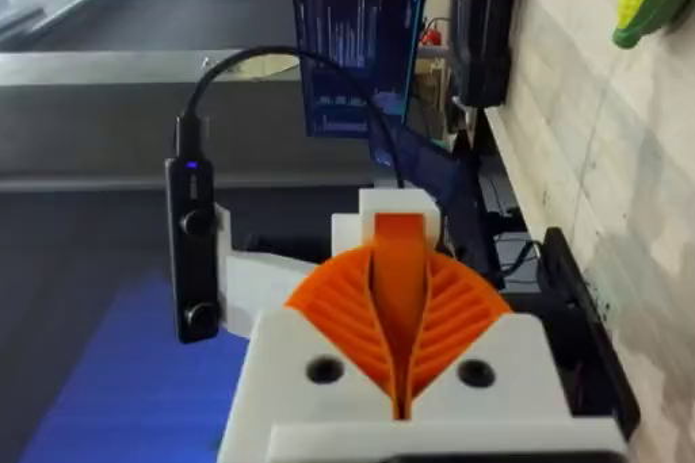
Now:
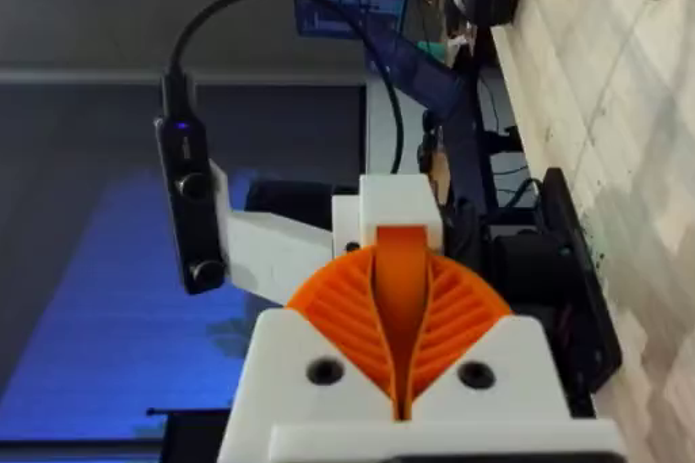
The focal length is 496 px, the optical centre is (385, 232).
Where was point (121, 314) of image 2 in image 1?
[119, 418]
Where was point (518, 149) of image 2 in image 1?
[519, 226]
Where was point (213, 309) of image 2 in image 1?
[215, 411]
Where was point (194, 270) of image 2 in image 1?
[188, 313]
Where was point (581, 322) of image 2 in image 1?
[594, 378]
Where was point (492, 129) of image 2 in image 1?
[494, 210]
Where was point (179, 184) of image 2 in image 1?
[183, 223]
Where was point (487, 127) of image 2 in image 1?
[489, 209]
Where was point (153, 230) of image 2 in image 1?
[160, 329]
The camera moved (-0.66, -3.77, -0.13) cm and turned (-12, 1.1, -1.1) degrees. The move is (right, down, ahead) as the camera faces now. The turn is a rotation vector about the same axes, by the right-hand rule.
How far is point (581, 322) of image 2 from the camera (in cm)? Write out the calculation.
Same point in image 1: (594, 378)
Lens distortion: small
With the camera's turn undone = (594, 378) rotated by (12, -1.1, 1.1) degrees = (573, 273)
Disparity in y = 273 - 322 = -49 px
Pixels from centre = 273 - 232 = 41 px
Depth = (focal length · move down - pixels from centre · move ahead) / disparity = (496 · (-3.77) - 41 · (-0.13)) / (-49) = (-1869.92 - (-5.33)) / (-49) = -1864.59 / (-49) = 38.1 cm
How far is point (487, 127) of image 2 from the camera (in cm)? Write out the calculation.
Same point in image 1: (489, 209)
Lens distortion: small
With the camera's turn undone = (489, 209) rotated by (12, -1.1, 1.1) degrees = (484, 105)
Disparity in y = 105 - 127 = -22 px
Pixels from centre = 105 - 232 = -127 px
Depth = (focal length · move down - pixels from centre · move ahead) / disparity = (496 · (-3.77) - (-127) · (-0.13)) / (-22) = (-1869.92 - 16.51) / (-22) = -1886.43 / (-22) = 85.7 cm
